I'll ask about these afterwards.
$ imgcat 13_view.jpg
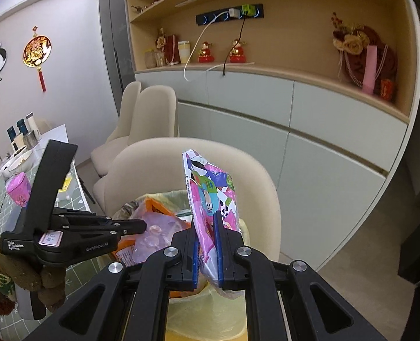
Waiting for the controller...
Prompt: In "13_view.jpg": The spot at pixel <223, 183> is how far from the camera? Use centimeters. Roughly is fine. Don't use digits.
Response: Fifteen centimetres.

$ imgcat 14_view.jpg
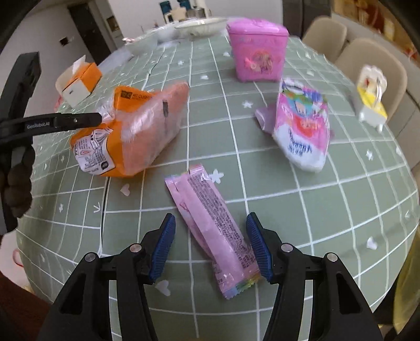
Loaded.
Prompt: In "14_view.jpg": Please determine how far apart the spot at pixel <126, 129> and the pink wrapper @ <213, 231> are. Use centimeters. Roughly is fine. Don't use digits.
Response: Ten centimetres.

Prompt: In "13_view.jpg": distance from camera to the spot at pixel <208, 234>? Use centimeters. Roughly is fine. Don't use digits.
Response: Ten centimetres.

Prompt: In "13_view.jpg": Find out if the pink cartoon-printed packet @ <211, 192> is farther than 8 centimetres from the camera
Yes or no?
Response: Yes.

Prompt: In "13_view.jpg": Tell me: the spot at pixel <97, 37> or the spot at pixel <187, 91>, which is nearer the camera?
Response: The spot at pixel <187, 91>.

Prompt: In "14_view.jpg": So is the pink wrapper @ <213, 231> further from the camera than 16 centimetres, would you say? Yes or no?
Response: No.

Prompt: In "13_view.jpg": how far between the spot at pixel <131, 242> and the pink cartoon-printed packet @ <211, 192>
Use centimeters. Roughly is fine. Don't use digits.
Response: Sixteen centimetres.

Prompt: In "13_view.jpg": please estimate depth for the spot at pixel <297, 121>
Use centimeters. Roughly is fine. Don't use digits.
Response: Fifty-seven centimetres.

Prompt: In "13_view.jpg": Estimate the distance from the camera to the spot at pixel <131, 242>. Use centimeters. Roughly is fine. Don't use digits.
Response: Twenty-one centimetres.

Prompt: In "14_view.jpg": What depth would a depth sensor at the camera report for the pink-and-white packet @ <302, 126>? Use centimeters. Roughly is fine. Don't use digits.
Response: Thirteen centimetres.

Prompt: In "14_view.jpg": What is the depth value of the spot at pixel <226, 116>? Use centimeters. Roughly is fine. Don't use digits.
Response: Eighteen centimetres.

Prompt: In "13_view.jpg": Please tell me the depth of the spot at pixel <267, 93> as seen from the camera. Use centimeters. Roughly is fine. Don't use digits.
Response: Sixty centimetres.

